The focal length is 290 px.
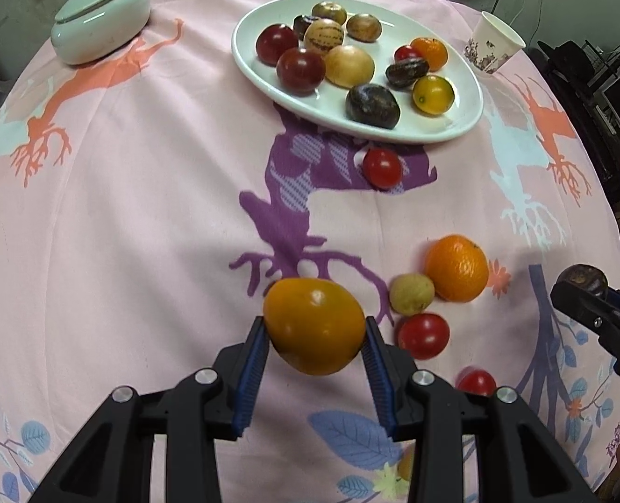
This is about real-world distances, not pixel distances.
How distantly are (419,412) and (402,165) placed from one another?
7.64 inches

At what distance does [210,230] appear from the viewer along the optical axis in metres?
0.179

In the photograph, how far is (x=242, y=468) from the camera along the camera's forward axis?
0.136m

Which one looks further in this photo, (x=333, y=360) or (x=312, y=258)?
(x=312, y=258)

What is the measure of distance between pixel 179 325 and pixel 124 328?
0.128ft

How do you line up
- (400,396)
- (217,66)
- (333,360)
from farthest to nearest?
(217,66)
(333,360)
(400,396)

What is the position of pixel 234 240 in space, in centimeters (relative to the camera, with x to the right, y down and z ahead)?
(-4.8, -0.7, 17.9)

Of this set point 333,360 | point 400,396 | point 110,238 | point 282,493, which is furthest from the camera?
point 110,238

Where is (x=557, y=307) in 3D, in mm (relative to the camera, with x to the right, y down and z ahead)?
(143, 33, 118)

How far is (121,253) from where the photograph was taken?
0.164 metres

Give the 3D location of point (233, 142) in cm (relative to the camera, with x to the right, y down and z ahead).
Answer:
(-5.7, -8.2, 19.9)

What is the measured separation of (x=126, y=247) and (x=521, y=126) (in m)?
0.434

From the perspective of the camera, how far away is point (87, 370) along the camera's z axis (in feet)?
0.448

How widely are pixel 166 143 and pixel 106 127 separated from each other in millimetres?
73

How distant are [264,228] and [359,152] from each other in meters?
0.098

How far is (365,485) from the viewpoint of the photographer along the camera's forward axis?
0.462 feet

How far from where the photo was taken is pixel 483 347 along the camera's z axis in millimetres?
182

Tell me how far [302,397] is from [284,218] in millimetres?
115

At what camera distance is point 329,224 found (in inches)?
7.55

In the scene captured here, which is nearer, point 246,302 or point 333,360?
point 333,360

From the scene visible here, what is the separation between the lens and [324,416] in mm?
155

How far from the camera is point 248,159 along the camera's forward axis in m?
0.197

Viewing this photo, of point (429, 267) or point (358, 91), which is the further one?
point (358, 91)
